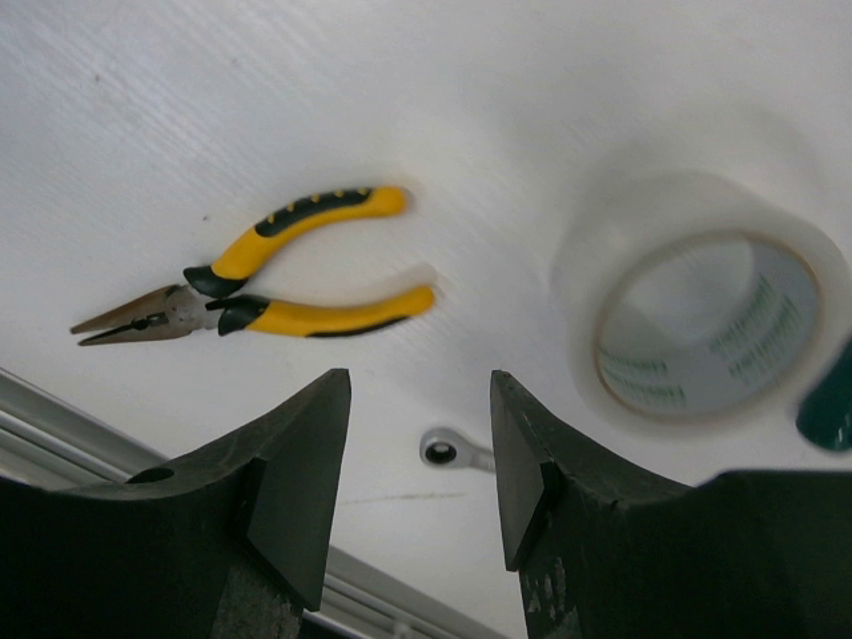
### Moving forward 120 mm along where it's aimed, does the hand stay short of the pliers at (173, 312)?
no

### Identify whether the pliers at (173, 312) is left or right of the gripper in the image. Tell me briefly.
Left.

